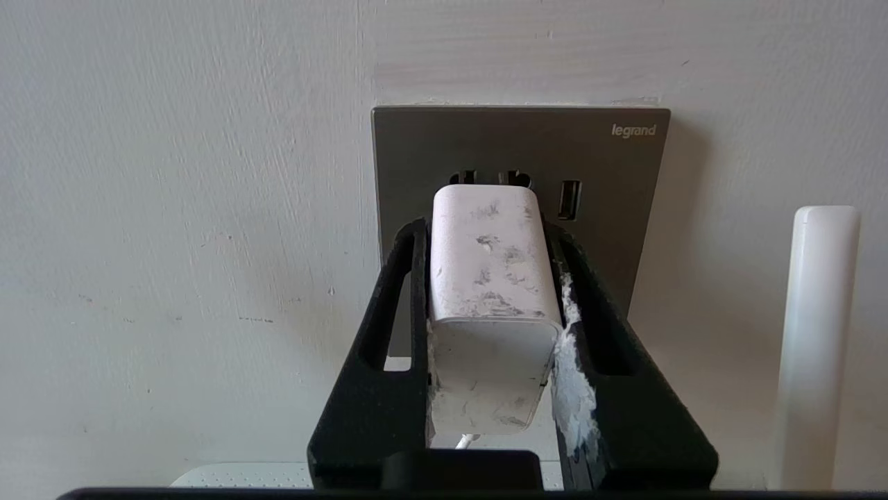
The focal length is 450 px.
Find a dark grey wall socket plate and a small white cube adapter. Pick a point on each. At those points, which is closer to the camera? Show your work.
Dark grey wall socket plate: pixel (584, 151), depth ≈ 13.2 cm
Small white cube adapter: pixel (494, 314), depth ≈ 8.8 cm
Compare the depths: 8.8 < 13.2
Closer to the camera: small white cube adapter
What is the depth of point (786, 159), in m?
0.14
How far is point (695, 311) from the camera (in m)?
0.16
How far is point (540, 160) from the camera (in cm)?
13.3
